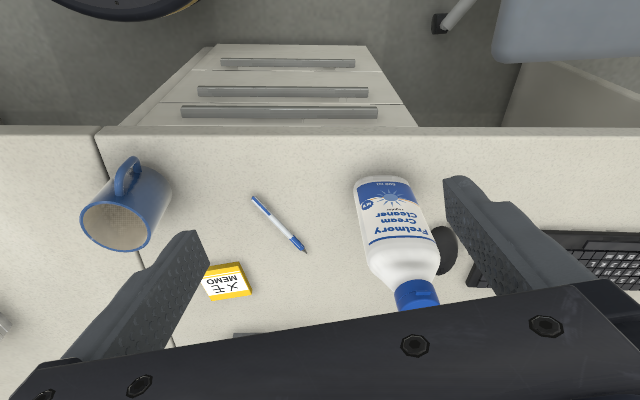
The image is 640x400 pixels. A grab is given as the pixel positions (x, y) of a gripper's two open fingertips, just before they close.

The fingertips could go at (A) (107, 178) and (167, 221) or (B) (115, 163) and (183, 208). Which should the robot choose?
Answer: A

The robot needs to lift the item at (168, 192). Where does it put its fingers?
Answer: [[95, 186], [161, 228]]

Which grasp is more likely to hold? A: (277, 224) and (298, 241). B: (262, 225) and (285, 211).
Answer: B

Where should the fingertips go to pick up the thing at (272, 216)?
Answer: [[272, 230], [290, 221]]

